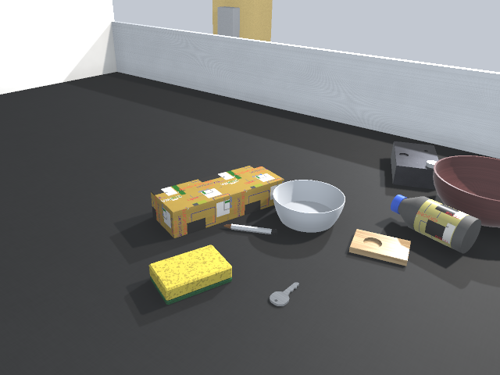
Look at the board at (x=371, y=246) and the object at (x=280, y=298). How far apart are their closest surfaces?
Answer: 11.2 cm
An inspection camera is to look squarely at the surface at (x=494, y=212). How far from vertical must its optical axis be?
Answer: 71 deg
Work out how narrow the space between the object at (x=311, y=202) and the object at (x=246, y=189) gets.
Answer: 0.4 cm
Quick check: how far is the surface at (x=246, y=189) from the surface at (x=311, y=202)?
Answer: 12.6 cm
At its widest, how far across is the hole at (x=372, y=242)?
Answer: 2.7 cm
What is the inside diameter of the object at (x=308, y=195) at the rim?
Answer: 11.5 cm
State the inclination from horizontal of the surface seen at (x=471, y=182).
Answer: 52 deg
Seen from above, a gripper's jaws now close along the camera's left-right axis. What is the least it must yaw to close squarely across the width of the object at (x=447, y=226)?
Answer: 40 deg
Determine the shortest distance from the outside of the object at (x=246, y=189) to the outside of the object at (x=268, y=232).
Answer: 1.2 cm
